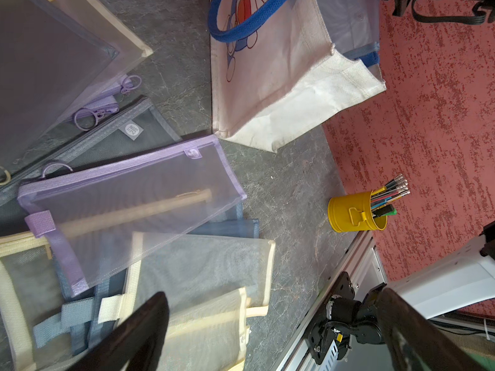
The bag at x=285, y=81: which way does the purple pouch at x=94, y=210 have to move to get there, right or left? Answer: right
Determine whether the purple pouch is down or up from the bag at x=285, y=81 in the image. Answer: down
